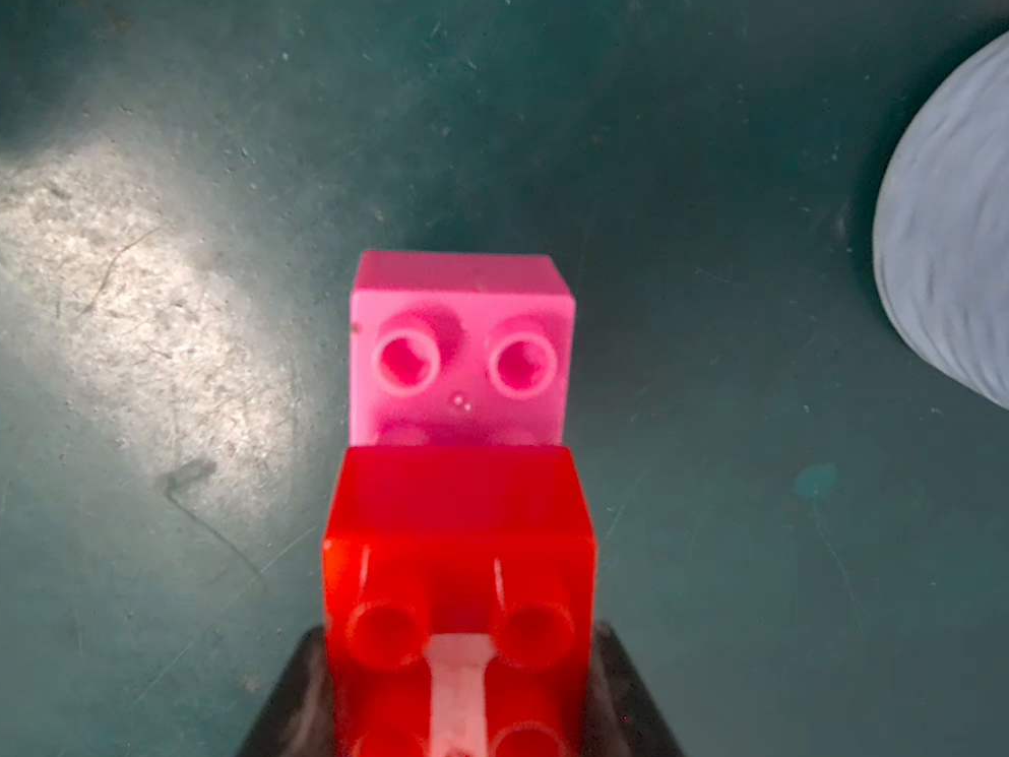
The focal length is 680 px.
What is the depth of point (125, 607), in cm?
22.7
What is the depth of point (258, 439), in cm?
21.2
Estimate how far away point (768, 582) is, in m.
0.239
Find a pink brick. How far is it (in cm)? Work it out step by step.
Position in the image: (460, 323)
Edges: (351, 347), (570, 352)
Size in the image = √((570 - 351)² + (352 - 347)²) = 219 px
Real size ≈ 3.0 cm
Distance from the camera = focal length × real size / size in the image = 680 × 3.0 / 219 = 9.3 cm
